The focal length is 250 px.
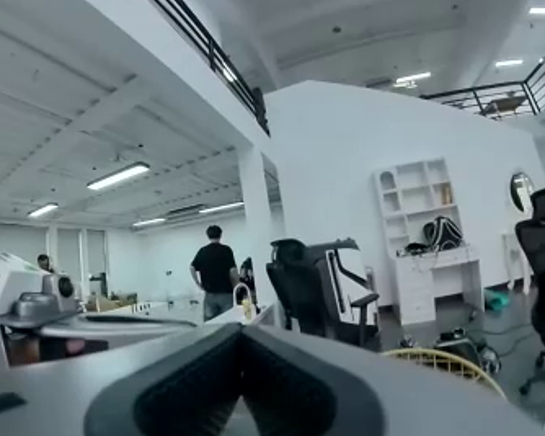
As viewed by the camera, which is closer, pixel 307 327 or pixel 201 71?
pixel 307 327

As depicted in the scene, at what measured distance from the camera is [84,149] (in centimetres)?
238.6

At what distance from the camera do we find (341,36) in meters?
5.133

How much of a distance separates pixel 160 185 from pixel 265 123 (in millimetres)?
2056

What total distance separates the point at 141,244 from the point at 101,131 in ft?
15.021

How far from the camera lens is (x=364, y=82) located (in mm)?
6851

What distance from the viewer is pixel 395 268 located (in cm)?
260.6

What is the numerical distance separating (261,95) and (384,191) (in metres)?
2.571

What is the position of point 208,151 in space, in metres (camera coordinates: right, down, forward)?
(-0.914, -0.958, 3.352)

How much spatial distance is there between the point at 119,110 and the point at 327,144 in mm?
2680

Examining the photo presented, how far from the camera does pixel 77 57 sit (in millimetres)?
1224

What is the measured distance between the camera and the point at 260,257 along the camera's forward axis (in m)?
2.767

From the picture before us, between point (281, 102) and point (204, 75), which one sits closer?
point (204, 75)

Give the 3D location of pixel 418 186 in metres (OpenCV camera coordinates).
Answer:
(1.872, -0.380, 2.928)

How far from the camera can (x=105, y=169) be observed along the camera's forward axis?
3031mm

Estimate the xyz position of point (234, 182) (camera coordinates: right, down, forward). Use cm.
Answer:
(-76.8, -72.3, 485.6)

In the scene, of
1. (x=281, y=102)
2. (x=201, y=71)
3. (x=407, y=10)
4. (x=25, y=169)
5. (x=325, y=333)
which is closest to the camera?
(x=325, y=333)

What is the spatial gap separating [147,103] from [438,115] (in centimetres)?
364.9

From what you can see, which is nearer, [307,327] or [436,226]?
[307,327]

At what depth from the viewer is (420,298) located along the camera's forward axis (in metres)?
2.475

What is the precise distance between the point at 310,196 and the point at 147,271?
485.6 cm

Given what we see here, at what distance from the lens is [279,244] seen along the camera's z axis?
5.033 feet

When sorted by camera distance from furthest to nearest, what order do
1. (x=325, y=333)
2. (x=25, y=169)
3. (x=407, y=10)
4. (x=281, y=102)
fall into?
(x=407, y=10)
(x=281, y=102)
(x=25, y=169)
(x=325, y=333)
